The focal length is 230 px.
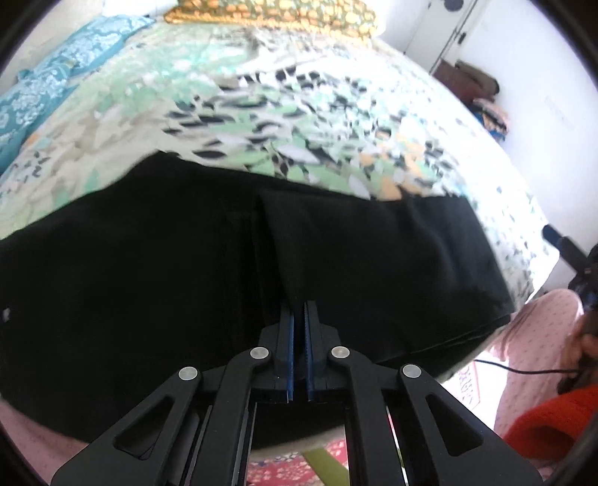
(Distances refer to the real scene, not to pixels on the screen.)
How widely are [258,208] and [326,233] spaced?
0.056 m

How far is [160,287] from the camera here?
141mm

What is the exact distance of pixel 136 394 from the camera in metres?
0.104

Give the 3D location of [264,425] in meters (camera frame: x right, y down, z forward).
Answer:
(-0.021, 0.119, 0.119)

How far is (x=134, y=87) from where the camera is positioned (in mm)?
282

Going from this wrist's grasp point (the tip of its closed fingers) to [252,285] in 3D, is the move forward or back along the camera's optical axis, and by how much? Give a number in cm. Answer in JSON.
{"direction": "forward", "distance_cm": 2.7}

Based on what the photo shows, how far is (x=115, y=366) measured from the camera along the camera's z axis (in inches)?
4.24

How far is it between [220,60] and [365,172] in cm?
44.0

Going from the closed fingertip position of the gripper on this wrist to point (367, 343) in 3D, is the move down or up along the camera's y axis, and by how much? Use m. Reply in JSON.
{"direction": "down", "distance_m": 0.034}

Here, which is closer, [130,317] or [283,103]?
[130,317]

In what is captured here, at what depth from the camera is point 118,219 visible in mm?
148

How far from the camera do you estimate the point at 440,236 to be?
0.673 ft

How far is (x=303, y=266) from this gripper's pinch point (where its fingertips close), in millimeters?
34

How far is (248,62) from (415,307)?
0.554m

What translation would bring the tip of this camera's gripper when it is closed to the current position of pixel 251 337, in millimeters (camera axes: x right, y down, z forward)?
(-29, 25, 12)

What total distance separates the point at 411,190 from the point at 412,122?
25.5cm

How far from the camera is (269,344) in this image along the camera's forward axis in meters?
0.087

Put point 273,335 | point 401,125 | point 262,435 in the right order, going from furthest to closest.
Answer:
point 401,125 > point 262,435 > point 273,335

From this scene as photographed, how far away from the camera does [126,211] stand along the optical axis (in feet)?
0.500

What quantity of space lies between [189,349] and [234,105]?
13.20 inches

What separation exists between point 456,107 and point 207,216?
96.8 cm

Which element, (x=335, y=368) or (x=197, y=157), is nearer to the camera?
(x=335, y=368)

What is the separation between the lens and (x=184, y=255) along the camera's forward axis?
6.11 inches

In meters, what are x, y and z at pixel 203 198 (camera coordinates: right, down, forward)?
(-0.077, -0.040, 0.178)

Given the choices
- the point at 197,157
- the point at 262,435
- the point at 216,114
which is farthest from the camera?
the point at 216,114

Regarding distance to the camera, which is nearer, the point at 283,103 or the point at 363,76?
the point at 283,103

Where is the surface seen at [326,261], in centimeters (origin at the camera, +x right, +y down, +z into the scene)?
(2.2, 1.0, 16.8)
